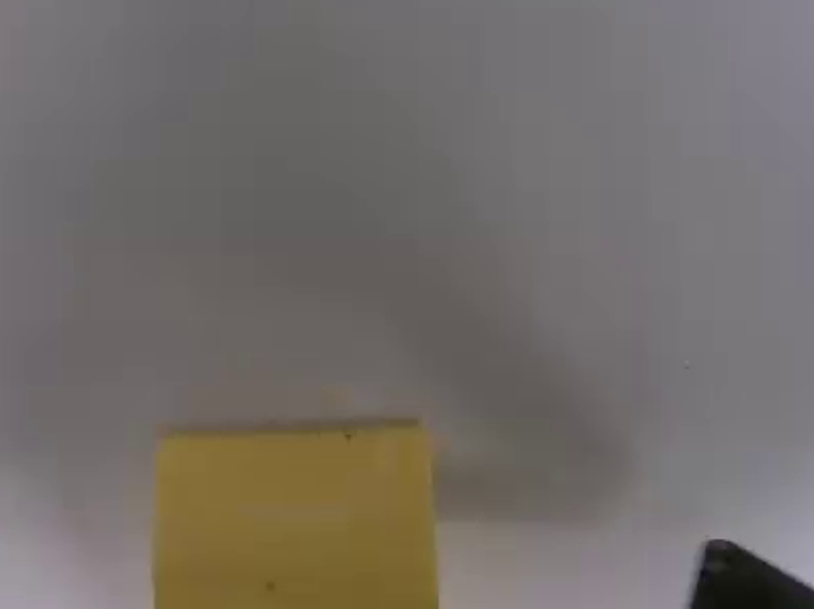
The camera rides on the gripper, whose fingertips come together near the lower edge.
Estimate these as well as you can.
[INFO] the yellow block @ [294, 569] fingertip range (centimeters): 1.0
